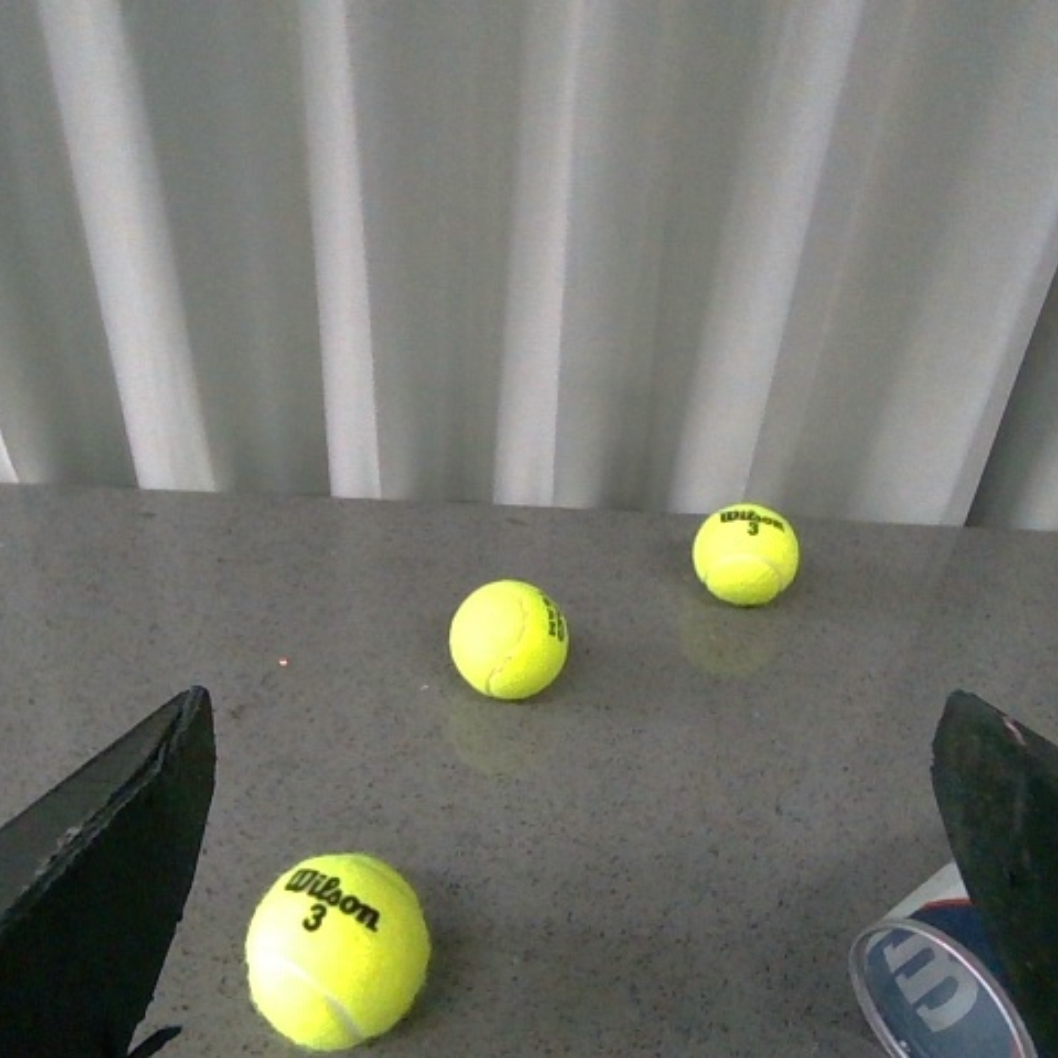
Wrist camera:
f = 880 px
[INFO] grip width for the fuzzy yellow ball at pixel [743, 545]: 3 inches.
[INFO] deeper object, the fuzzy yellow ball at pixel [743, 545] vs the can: The fuzzy yellow ball.
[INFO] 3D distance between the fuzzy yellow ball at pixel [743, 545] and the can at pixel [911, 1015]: 12 inches.
